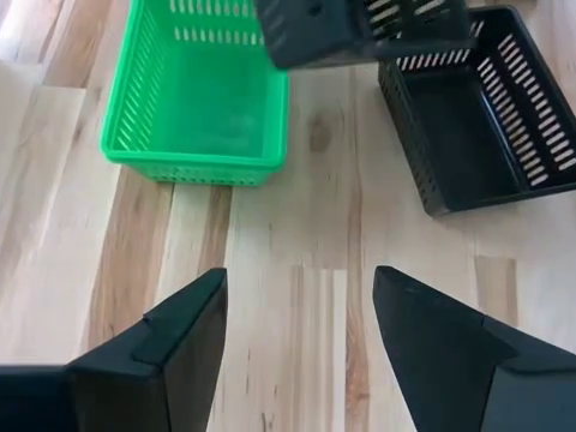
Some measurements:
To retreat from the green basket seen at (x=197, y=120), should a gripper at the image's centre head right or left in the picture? right
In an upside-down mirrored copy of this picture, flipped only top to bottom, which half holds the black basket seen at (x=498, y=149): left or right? right
